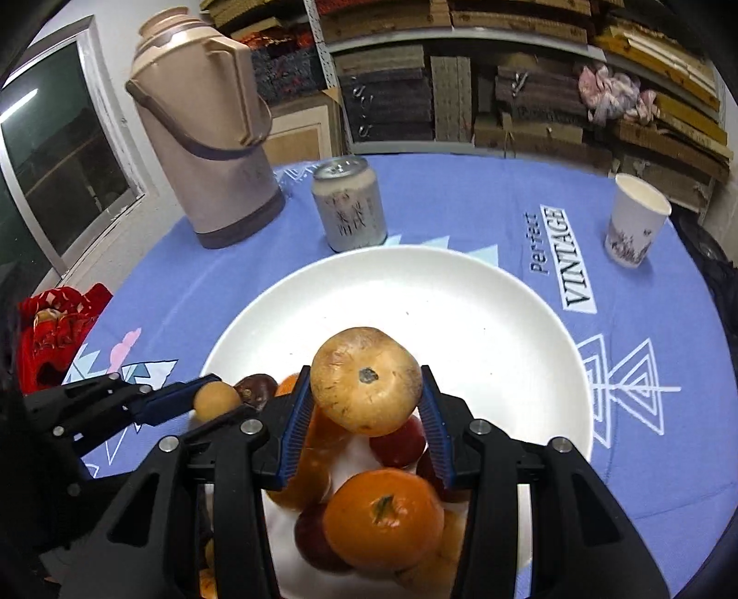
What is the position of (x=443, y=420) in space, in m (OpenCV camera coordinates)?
(0.025, 0.037, 0.082)

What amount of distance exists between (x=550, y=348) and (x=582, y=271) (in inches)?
5.04

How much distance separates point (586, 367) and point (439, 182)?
303 millimetres

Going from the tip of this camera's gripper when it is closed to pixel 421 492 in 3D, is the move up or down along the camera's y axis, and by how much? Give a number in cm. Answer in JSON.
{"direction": "down", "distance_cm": 3.1}

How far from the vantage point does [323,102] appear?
3.250 ft

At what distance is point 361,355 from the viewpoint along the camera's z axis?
10.4 cm

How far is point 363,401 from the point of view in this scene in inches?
3.77

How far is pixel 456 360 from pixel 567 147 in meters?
1.157

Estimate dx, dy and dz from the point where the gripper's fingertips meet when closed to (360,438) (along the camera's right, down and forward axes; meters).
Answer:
(-0.004, 0.048, 0.033)

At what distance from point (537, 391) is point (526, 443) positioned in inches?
3.85

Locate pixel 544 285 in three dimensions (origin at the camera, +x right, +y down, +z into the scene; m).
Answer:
(0.161, -0.016, 0.217)

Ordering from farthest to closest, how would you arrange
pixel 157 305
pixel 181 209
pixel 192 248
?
1. pixel 181 209
2. pixel 192 248
3. pixel 157 305

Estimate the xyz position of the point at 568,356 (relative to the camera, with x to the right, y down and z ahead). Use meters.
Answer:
(0.126, 0.033, 0.140)

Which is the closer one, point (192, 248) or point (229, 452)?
point (229, 452)

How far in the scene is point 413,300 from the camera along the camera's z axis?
0.728 feet

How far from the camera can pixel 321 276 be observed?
233mm

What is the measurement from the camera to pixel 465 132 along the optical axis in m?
0.985

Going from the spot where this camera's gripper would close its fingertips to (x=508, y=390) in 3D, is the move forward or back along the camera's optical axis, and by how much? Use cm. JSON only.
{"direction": "forward", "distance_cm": 3.2}

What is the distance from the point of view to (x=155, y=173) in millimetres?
965

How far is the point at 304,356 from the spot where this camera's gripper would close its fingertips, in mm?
95

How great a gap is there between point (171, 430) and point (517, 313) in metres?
0.296

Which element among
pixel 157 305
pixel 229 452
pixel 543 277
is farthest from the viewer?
pixel 157 305

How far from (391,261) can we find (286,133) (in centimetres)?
122.4

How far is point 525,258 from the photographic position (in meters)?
0.242

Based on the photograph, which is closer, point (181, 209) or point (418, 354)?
point (418, 354)

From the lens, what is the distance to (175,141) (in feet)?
0.802

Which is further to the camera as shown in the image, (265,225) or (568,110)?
(568,110)
